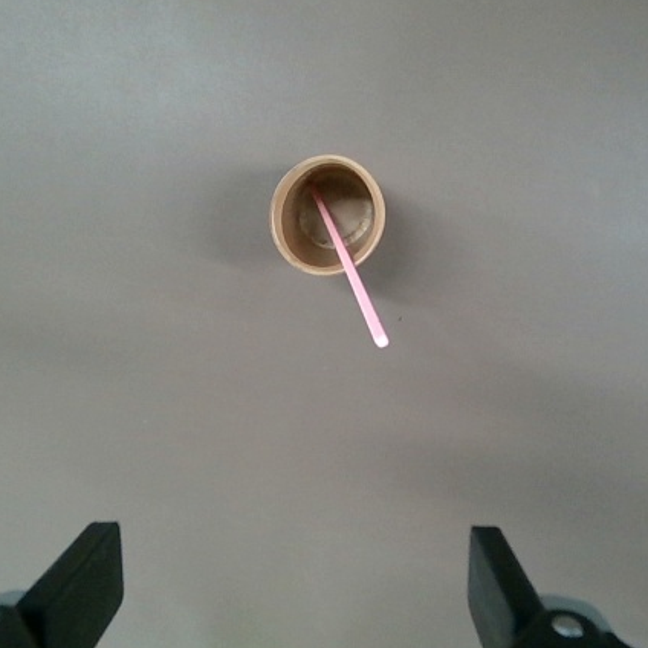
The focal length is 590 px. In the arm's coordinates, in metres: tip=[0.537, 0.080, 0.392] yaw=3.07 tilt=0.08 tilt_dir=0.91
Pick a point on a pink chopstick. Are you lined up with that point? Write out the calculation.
Pink chopstick: pixel (358, 288)
Where the gripper would land: (343, 311)
Gap right in the picture ≈ 0.014 m
Gap up in the picture ≈ 0.040 m
Picture right, in the arm's axes = (cos(yaw), sin(yaw)) = (cos(3.07), sin(3.07)) = (-0.997, 0.072)
Picture up, in the arm's axes = (-sin(yaw), cos(yaw)) = (-0.072, -0.997)
Move = gap right × picture right + gap up × picture up = 0.014 × (-0.997, 0.072) + 0.040 × (-0.072, -0.997) = (-0.017, -0.039) m
New position = tip + move = (0.537, 0.080) + (-0.017, -0.039) = (0.520, 0.041) m
Distance to move = √((-0.017)² + (-0.039)²) = 0.043 m
Lined up (within 0.02 m)? 0.043 ≥ 0.02, so no
